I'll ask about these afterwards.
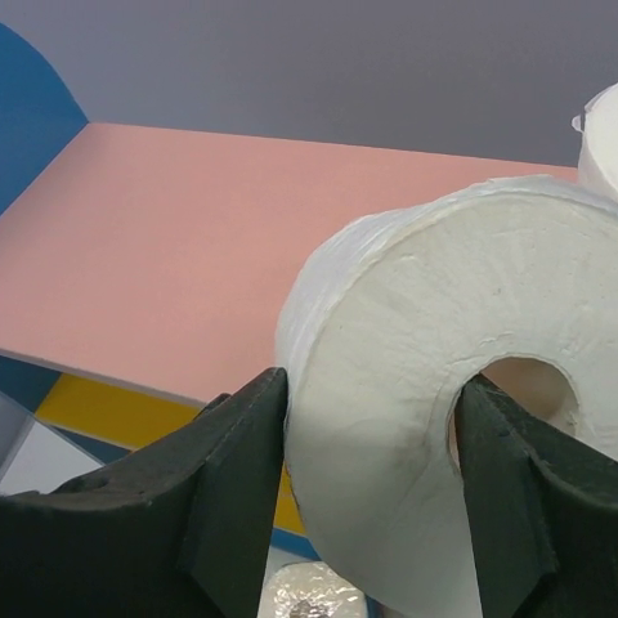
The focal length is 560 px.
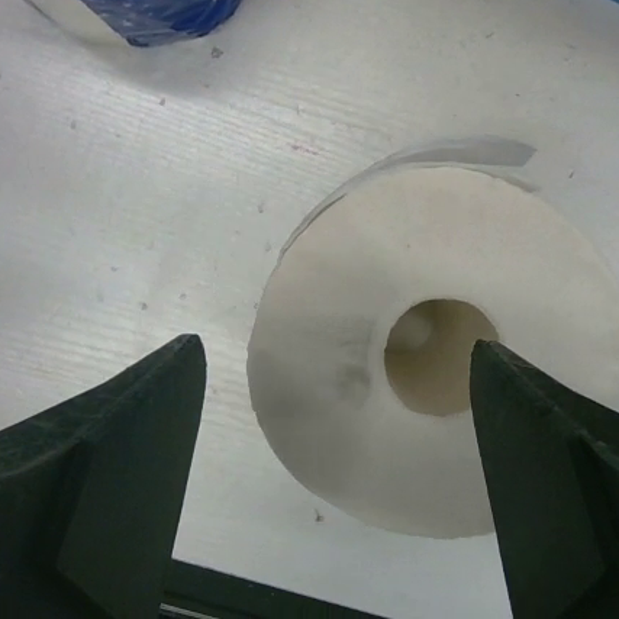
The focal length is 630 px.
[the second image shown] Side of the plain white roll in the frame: right.
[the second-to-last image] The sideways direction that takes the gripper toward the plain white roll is right.
